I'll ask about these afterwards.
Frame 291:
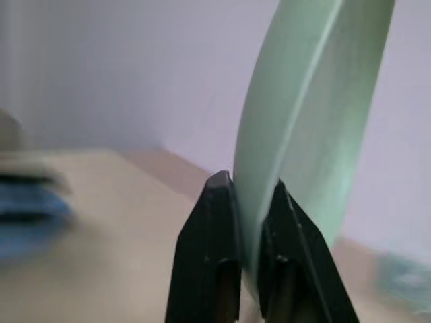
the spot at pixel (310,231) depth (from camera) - 62mm
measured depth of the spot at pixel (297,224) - 62mm
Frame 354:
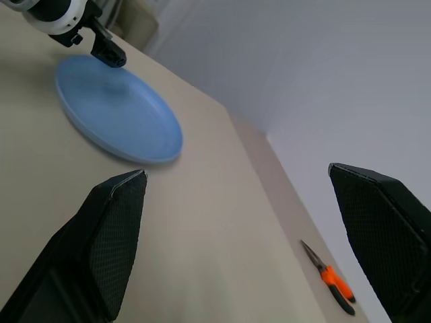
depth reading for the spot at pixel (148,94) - 445mm
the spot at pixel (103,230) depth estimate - 64mm
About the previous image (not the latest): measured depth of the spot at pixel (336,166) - 185mm
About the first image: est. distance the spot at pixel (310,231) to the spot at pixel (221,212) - 21mm
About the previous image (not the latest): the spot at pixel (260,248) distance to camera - 64mm
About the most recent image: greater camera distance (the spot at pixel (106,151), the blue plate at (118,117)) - the blue plate at (118,117)
